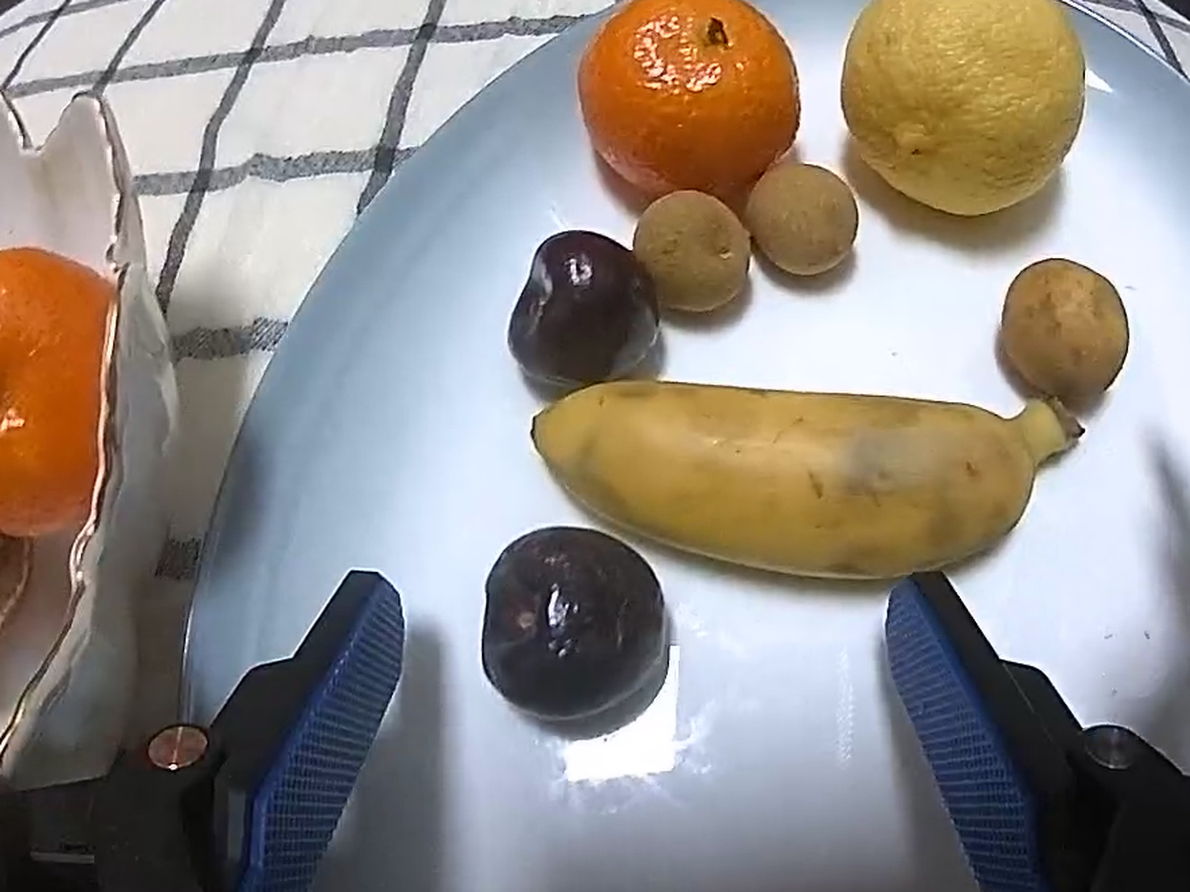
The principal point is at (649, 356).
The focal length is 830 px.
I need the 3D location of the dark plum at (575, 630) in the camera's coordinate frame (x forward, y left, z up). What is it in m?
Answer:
(0.116, 0.010, -0.038)
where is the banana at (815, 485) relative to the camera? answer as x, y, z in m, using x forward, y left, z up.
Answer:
(0.122, -0.026, -0.017)
